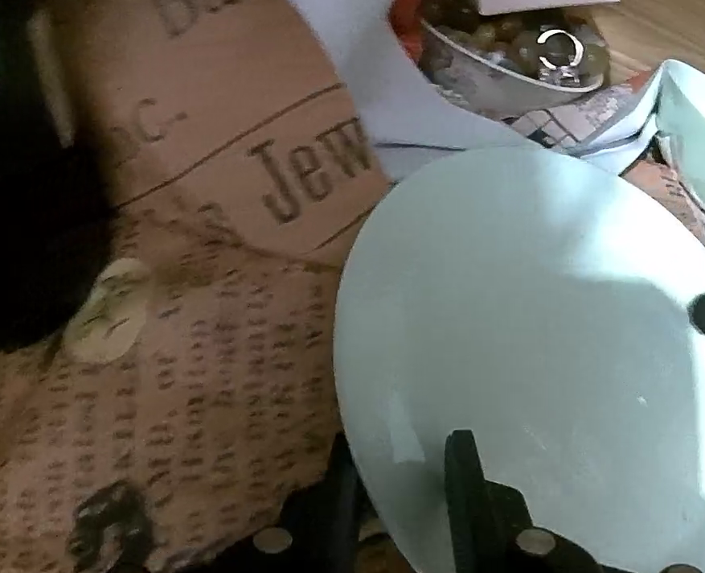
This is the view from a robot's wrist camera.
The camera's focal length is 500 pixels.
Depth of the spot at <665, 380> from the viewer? Looks like 0.164 meters.
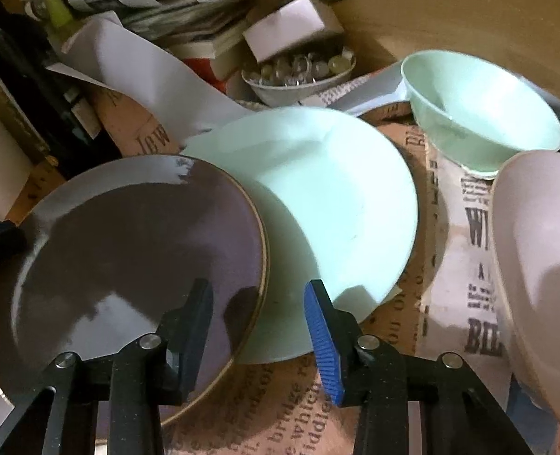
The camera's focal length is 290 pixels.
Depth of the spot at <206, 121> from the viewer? Looks like 0.239 meters.
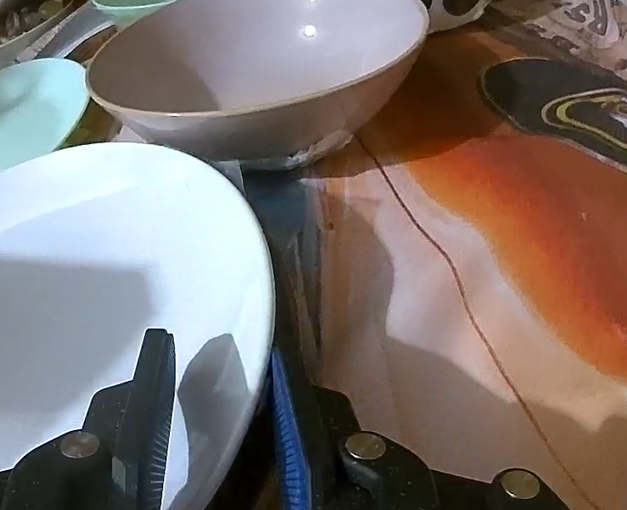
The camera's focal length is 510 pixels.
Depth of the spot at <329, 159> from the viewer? Looks like 0.227 meters.
